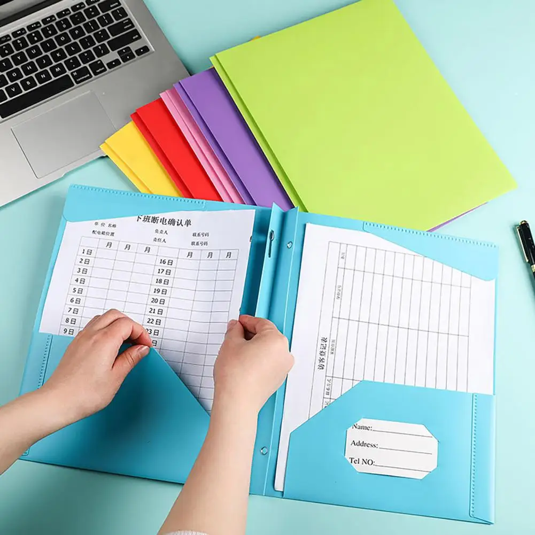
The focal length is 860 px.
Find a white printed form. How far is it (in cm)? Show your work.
Position in the image: (382, 325)
Endpoints: (292, 342), (493, 303)
Apparent size = sqrt((493 - 292)^2 + (342 - 303)^2) = 205 px
Actual size: about 21.0 cm
Distance = focal length * actual size / apparent size = 860 * 21.0 / 205 = 88.1 cm
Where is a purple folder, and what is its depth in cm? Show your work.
Position in the image: (232, 140)
Endpoints: (191, 76), (282, 208)
Apparent size = sqrt((282 - 191)^2 + (208 - 76)^2) = 160 px
Actual size: about 17.8 cm
Distance = focal length * actual size / apparent size = 860 * 17.8 / 160 = 95.7 cm
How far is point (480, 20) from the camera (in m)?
1.04
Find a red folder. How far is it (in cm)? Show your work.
Position in the image: (174, 150)
Endpoints: (143, 106), (207, 200)
Apparent size = sqrt((207 - 143)^2 + (200 - 106)^2) = 114 px
Actual size: about 12.6 cm
Distance = focal length * actual size / apparent size = 860 * 12.6 / 114 = 95.1 cm
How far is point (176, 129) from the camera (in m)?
0.97
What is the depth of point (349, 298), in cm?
88.8
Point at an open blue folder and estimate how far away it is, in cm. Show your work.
Position in the image: (317, 446)
Endpoints: (34, 333), (493, 436)
Apparent size = sqrt((493 - 34)^2 + (436 - 333)^2) = 470 px
Actual size: about 46.4 cm
Distance = focal length * actual size / apparent size = 860 * 46.4 / 470 = 84.9 cm
